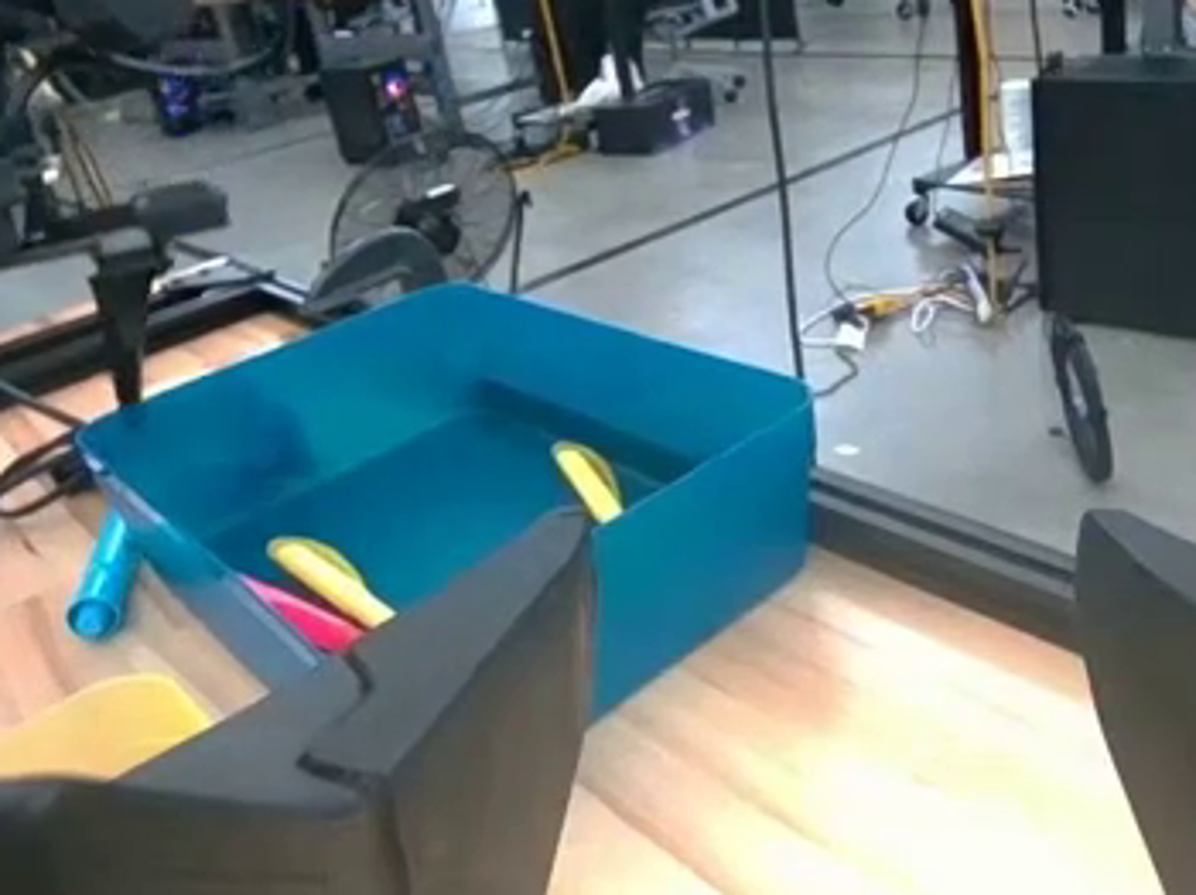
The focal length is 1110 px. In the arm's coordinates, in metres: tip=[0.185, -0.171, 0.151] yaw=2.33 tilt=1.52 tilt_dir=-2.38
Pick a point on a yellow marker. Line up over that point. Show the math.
Yellow marker: pixel (305, 555)
Spot straight below the gripper: below the picture
Error right in the picture ≈ -0.199 m
Error up in the picture ≈ 0.274 m
Picture right, in the arm's axes = (cos(yaw), sin(yaw)) = (cos(2.33), sin(2.33)) = (-0.688, 0.725)
Picture up, in the arm's axes = (-sin(yaw), cos(yaw)) = (-0.725, -0.688)
Move = error right × picture right + error up × picture up = -0.199 × (-0.688, 0.725) + 0.274 × (-0.725, -0.688) = (-0.062, -0.333) m
New position = tip + move = (0.185, -0.171) + (-0.062, -0.333) = (0.123, -0.504) m
Length of the move = √((-0.062)² + (-0.333)²) = 0.339 m
Lined up before the move (within 0.02 m)? 0.339 ≥ 0.02, so no
